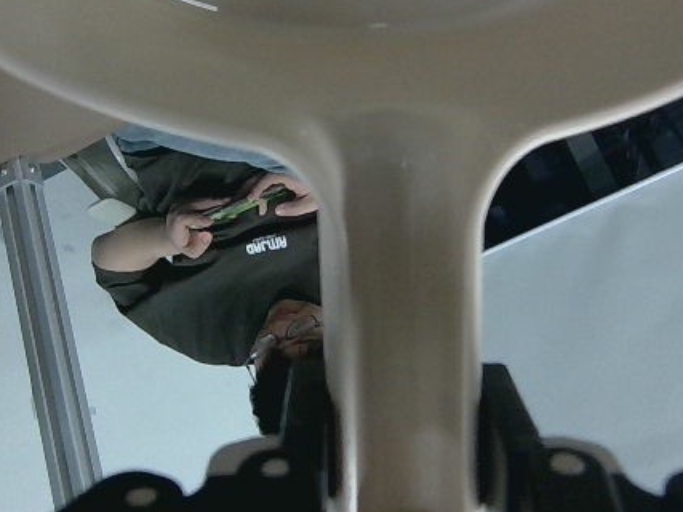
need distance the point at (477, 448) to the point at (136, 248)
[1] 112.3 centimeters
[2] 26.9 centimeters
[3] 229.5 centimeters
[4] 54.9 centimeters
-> [1]
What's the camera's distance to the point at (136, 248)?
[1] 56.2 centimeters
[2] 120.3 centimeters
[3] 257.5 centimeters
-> [2]
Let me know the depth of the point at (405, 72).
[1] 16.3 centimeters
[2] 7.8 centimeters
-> [1]
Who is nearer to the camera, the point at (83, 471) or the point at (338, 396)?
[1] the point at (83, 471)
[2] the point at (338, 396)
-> [2]
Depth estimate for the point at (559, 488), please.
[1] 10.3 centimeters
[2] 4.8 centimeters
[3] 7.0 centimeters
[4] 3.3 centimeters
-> [1]
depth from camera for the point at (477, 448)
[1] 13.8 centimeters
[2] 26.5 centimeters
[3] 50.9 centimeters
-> [1]
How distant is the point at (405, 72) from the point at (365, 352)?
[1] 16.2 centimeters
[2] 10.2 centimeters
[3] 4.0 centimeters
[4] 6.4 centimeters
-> [4]
